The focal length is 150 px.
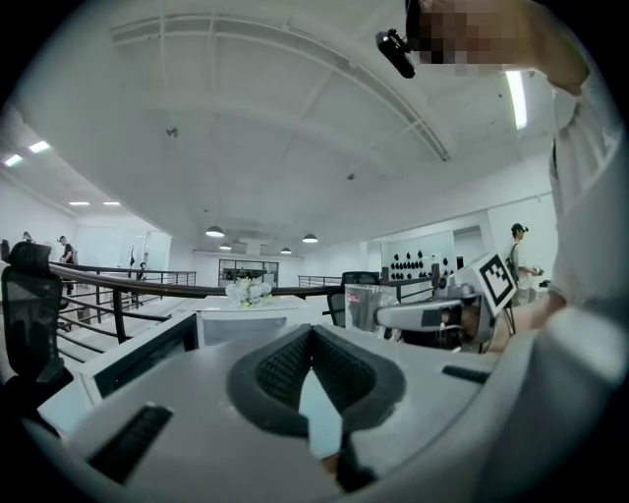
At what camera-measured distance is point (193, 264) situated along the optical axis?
585.0cm

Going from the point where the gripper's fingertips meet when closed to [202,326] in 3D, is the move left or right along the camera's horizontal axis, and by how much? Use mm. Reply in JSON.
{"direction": "left", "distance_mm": 342}

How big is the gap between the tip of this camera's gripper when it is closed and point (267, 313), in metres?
0.401

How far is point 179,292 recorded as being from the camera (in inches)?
28.45

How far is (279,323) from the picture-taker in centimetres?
56.2

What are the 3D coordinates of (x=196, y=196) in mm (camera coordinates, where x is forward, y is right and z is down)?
(3732, -3675, -1671)

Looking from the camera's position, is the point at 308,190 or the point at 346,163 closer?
the point at 346,163

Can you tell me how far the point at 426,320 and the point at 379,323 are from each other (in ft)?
0.177

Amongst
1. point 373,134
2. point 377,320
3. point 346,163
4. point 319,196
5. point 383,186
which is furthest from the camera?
point 319,196

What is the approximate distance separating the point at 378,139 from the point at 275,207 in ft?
12.672

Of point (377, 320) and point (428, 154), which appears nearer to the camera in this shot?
point (377, 320)

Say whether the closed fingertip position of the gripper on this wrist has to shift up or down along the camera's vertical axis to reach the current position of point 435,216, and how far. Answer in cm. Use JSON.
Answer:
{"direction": "up", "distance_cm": 77.7}

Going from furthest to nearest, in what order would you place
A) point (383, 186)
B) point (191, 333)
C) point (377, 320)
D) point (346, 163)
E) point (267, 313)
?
point (383, 186), point (346, 163), point (267, 313), point (191, 333), point (377, 320)

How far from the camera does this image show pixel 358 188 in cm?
406.4

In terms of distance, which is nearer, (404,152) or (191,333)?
(191,333)

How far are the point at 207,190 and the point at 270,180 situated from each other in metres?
1.942

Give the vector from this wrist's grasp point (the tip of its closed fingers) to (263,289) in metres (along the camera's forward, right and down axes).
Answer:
(0.360, -0.176, 0.076)

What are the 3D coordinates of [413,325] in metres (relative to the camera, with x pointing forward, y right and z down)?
(0.139, 0.112, 0.085)

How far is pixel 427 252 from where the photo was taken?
166.38 inches

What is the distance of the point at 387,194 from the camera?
11.802 ft

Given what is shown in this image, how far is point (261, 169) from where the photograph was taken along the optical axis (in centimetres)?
318.5

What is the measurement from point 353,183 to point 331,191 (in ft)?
2.269

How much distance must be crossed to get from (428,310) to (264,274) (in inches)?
282.42

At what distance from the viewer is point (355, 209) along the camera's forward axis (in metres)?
4.582

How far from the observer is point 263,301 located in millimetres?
465

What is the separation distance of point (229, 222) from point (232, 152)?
3.884 metres

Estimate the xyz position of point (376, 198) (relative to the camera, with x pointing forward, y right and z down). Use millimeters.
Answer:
(3902, 1776, -1474)
